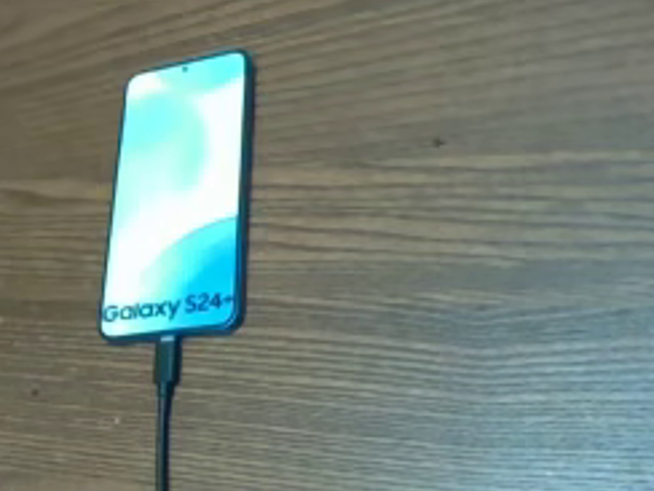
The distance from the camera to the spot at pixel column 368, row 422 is 37 cm.
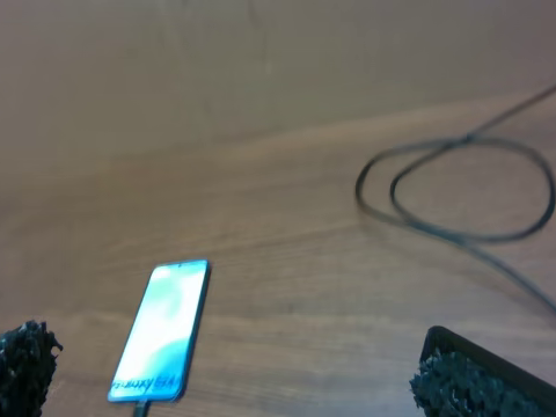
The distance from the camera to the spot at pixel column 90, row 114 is 70 cm.
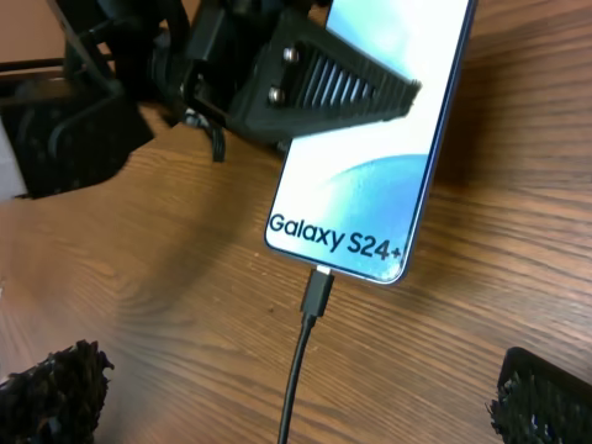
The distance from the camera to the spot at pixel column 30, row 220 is 80 cm.
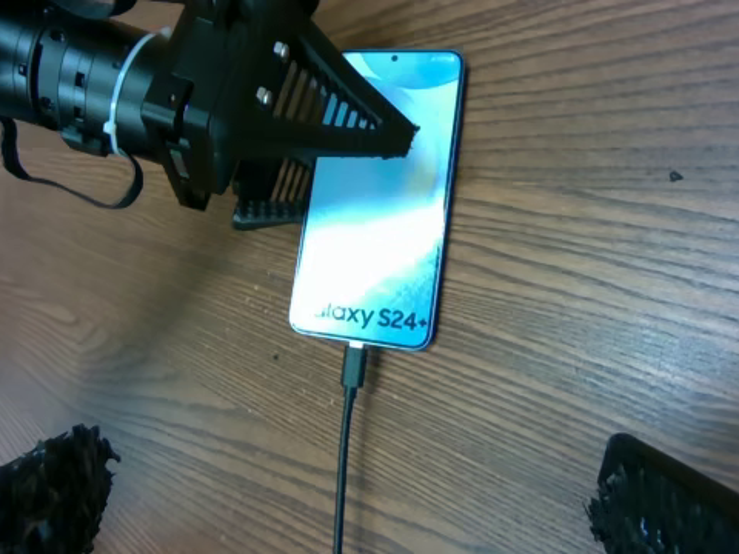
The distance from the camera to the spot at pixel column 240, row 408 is 33 cm.
